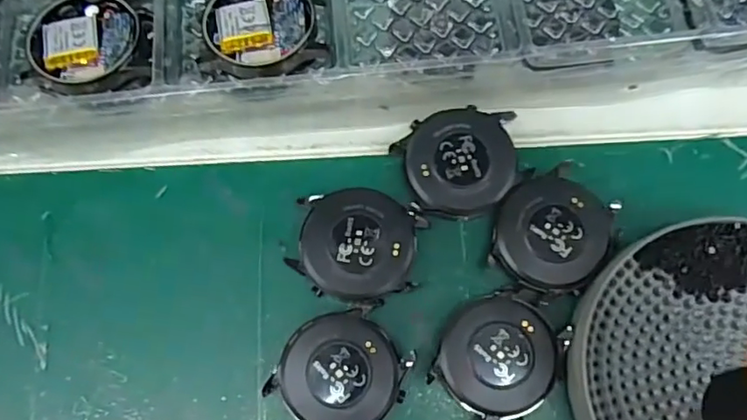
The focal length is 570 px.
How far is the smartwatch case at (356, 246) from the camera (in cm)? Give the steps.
Edge pixels: (284, 258), (415, 257)
Actual size ≈ 5.2 cm
Size in the image = √((415 − 284)² + (258 − 257)²) = 131 px
Distance = focal length × actual size / size in the image = 570 × 5.2 / 131 = 22.6 cm
